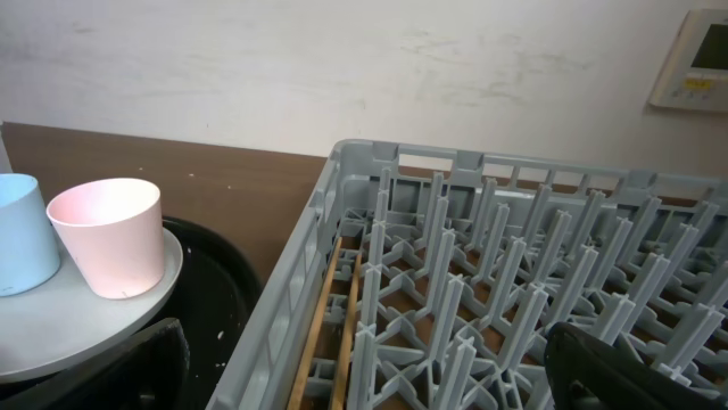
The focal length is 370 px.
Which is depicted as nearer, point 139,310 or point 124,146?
point 139,310

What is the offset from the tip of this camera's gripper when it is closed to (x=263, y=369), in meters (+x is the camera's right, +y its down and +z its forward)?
(-0.050, 0.051, 0.095)

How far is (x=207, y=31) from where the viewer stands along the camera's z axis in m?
0.56

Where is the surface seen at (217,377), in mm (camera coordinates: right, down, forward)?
(-102, 124, 263)

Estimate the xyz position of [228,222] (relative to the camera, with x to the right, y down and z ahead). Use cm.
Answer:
(-15.9, 2.3, 44.2)

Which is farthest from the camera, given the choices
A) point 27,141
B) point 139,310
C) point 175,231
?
point 27,141

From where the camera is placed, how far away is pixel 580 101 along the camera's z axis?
54.2cm

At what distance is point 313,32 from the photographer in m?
0.54

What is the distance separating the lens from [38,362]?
26.3 cm

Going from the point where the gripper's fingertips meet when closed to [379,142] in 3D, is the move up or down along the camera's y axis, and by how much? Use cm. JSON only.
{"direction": "up", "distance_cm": 10.4}

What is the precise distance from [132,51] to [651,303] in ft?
2.51

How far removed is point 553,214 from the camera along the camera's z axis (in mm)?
431

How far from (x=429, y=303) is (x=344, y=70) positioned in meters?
0.39

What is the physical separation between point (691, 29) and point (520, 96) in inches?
8.25

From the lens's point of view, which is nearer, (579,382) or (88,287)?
(579,382)

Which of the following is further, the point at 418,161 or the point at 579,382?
the point at 418,161

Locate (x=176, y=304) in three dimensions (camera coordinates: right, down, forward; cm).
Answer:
(-16.0, 8.8, 32.0)

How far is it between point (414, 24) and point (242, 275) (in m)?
0.41

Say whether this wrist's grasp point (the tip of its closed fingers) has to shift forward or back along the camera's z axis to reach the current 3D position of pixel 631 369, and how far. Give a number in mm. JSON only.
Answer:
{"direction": "back", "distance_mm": 27}

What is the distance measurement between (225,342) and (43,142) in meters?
0.57

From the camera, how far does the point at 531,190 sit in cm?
42.7

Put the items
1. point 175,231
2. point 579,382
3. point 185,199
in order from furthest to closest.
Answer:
point 185,199, point 175,231, point 579,382

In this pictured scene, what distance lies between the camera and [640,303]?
0.30 m

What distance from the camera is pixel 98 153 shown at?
588 mm

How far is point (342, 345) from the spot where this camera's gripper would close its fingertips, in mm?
192

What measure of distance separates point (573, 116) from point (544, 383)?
1.444ft

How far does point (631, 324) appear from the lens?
30.6 centimetres
